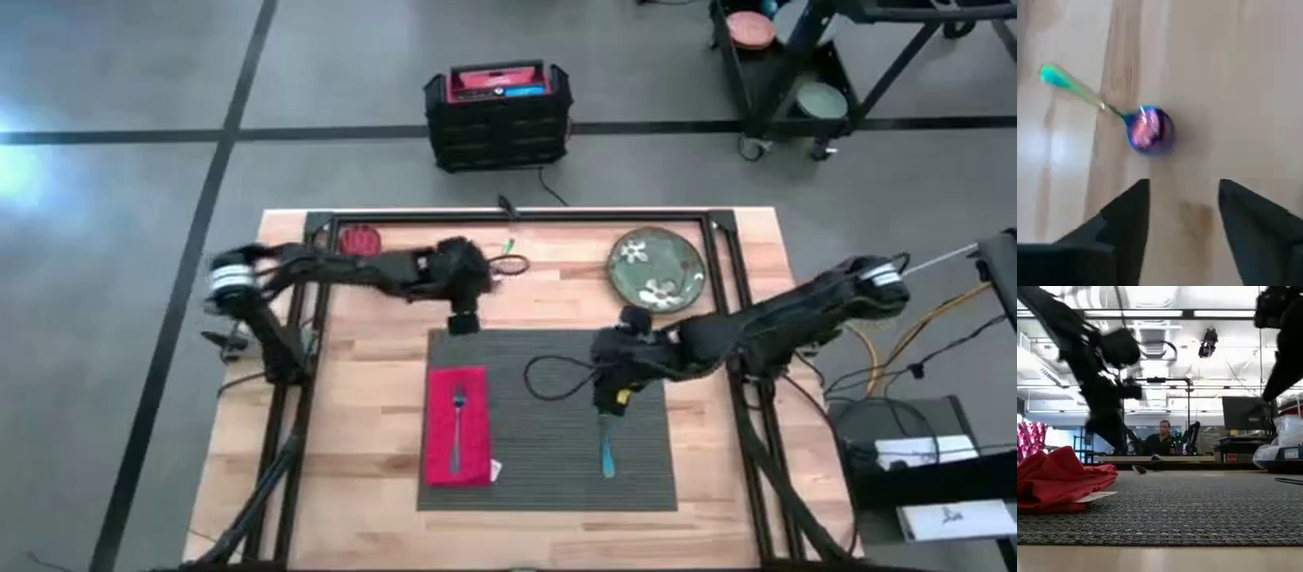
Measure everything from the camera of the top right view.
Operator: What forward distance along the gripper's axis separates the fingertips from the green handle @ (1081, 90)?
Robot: 4.0in.
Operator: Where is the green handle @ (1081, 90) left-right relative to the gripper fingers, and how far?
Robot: Left by 2.8in.
